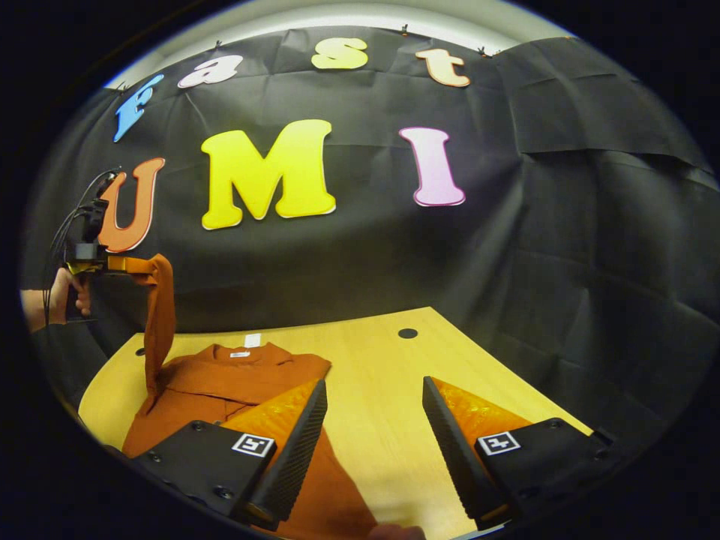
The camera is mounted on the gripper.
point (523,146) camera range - 26.0in
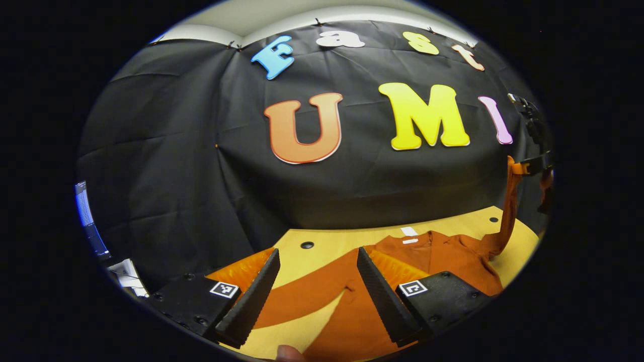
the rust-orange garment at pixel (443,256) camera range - 11.9in
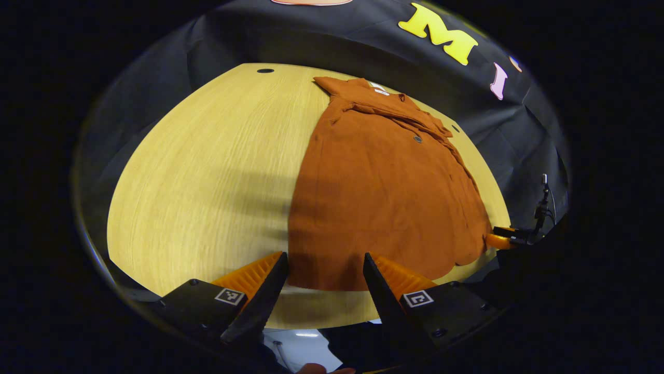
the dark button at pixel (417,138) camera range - 12.4in
